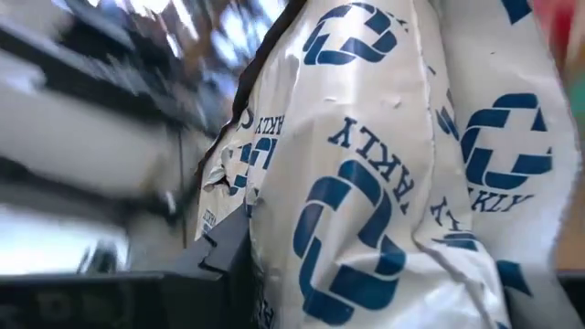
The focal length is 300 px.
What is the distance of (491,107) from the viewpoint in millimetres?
87

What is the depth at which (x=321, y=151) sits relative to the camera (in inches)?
2.66

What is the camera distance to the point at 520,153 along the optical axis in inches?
3.22

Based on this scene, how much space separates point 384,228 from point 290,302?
0.085 feet

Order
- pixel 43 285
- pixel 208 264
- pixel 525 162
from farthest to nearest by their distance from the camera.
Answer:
pixel 525 162, pixel 208 264, pixel 43 285

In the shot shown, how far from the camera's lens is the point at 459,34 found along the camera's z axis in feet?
0.296

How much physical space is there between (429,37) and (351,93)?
3.4 cm

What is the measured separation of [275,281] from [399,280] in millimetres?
28

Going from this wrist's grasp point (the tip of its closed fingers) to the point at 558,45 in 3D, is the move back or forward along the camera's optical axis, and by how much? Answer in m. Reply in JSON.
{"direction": "forward", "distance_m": 0.138}

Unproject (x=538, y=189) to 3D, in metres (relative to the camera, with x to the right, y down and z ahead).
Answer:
(0.065, 0.007, 0.077)

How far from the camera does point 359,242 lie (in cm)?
6.0

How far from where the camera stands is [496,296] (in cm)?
4.6

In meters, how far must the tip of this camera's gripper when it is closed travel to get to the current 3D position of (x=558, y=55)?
0.274

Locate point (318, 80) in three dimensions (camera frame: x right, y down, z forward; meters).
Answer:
(0.007, -0.021, 0.076)

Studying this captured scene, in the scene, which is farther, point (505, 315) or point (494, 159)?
point (494, 159)

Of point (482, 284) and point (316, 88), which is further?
point (316, 88)

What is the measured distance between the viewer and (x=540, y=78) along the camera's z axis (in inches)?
3.20

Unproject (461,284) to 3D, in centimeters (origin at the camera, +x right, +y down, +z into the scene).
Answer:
(3.1, 2.2, 5.3)

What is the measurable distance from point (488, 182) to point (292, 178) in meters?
0.058

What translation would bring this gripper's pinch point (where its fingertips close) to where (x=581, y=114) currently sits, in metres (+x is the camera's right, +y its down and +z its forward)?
(0.205, -0.055, 0.109)

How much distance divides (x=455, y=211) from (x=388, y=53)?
0.043 meters

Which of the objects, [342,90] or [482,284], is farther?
[342,90]

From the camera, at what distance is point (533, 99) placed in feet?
0.267

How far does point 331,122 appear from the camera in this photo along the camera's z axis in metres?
0.068

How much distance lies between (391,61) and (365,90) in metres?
0.013

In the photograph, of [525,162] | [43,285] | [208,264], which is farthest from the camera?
[525,162]

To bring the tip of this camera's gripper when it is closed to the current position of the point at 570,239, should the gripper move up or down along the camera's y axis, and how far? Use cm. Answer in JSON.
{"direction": "down", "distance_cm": 3.4}
